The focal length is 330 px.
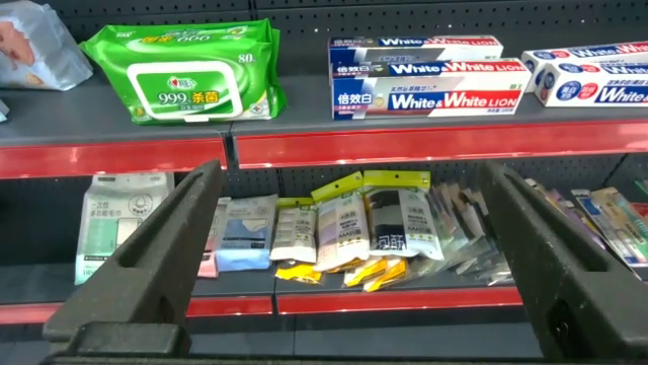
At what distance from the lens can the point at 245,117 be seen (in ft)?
1.372

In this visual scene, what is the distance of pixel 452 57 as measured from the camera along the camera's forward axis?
0.436 metres

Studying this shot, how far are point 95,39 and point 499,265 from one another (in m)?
0.757

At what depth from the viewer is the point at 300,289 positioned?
0.708 metres

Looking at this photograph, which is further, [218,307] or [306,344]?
[306,344]

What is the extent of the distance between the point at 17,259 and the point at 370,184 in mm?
847

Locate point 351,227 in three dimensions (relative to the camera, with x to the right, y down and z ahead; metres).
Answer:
(0.073, 0.091, 0.715)

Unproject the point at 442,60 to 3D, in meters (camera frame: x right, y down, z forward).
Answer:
(0.151, -0.150, 0.397)

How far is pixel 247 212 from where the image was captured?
80.0cm

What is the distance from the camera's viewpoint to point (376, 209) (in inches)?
28.42

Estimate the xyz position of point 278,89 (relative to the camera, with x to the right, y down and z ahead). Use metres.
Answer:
(-0.049, -0.121, 0.423)

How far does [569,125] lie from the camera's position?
0.401 metres

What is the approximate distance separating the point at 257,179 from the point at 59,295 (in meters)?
0.484

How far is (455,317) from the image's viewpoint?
954 millimetres

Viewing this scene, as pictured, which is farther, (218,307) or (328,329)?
(328,329)

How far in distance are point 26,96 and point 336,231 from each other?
576 mm

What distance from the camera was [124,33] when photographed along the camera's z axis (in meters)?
0.380

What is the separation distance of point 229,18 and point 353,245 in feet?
1.607

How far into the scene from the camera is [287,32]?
599mm

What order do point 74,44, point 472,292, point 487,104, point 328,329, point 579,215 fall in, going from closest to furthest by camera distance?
point 487,104 → point 74,44 → point 472,292 → point 579,215 → point 328,329

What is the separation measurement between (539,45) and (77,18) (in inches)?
31.79

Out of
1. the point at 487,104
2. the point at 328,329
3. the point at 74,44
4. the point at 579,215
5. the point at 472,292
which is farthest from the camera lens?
the point at 328,329
